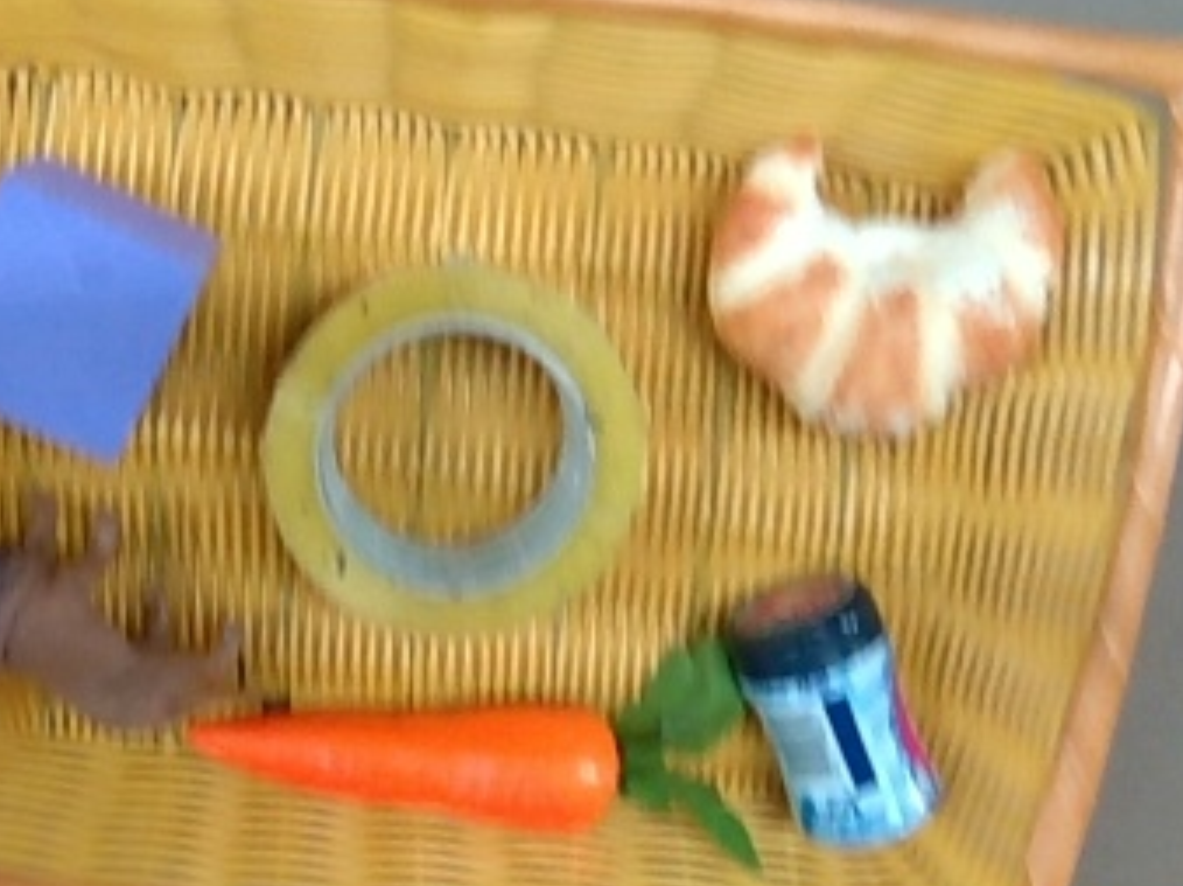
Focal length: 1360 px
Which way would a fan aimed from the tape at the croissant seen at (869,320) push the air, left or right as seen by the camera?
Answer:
right
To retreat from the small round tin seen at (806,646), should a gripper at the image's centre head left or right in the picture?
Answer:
left
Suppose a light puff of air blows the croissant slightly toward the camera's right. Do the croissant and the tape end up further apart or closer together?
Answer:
further apart
